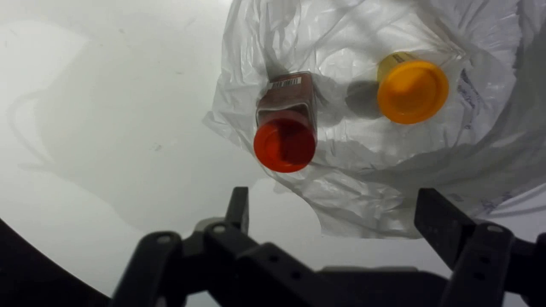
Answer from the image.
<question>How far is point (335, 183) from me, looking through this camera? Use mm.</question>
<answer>Looks like 261 millimetres.</answer>
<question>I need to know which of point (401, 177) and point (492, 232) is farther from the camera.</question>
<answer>Point (401, 177), it's more distant.</answer>
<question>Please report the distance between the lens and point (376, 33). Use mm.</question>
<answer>Its depth is about 268 millimetres.</answer>
